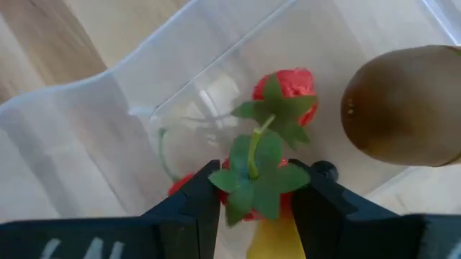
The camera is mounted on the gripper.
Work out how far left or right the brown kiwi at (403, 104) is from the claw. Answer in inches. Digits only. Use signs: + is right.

2.1

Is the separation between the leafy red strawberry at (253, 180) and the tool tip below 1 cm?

no

